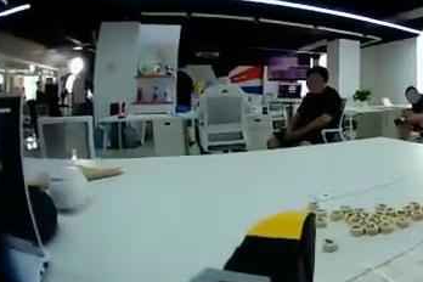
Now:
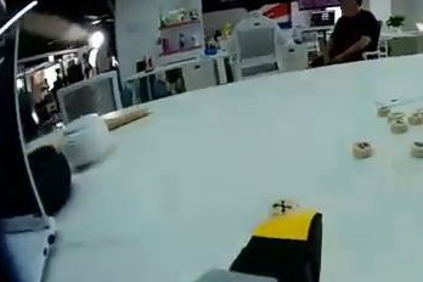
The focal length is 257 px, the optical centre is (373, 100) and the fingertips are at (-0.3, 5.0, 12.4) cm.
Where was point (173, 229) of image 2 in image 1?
[144, 274]
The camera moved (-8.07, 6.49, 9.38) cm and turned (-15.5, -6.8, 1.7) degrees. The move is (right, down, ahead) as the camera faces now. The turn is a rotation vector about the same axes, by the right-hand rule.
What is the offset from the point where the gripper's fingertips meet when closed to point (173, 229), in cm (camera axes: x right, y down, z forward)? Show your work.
In image 1: (144, 274)
Lens distortion: too large to triangulate
Estimated depth ≈ 17.3 cm
Right of the camera ≈ -20.0 cm
Down from the camera ≈ 12.9 cm
Offset = (right, down, depth) − fingertips = (-20.0, 12.9, 17.3) − (-0.3, 5.0, 12.4) = (-19.7, 7.9, 4.9) cm
Is that point where the fingertips would close? no
